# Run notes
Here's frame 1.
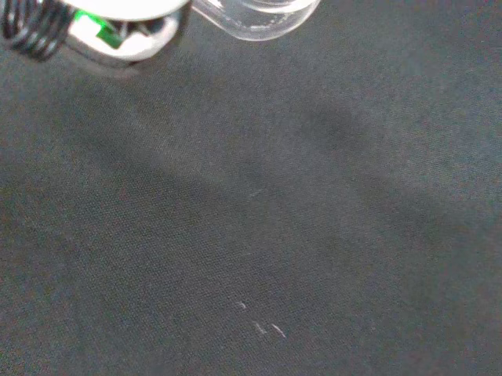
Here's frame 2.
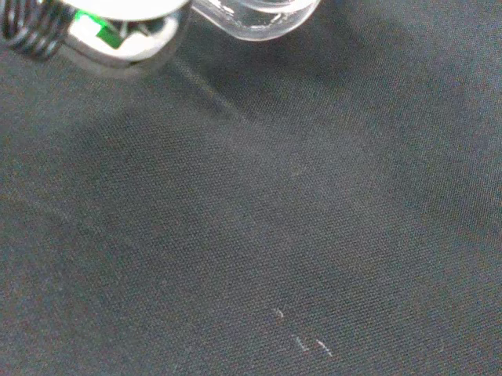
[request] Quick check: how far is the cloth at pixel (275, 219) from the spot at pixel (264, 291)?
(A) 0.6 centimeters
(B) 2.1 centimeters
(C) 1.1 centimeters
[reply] (B)
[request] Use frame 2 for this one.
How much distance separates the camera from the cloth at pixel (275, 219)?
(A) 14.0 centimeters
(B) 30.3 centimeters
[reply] (A)
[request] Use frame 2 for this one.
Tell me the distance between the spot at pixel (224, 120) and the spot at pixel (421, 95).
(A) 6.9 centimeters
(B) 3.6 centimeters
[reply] (A)
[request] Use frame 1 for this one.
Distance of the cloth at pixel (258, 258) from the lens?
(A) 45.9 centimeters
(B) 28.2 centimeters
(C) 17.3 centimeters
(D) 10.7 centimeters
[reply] (C)
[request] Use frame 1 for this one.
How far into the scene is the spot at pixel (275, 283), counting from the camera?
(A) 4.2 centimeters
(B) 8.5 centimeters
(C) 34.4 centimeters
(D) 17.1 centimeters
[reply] (D)
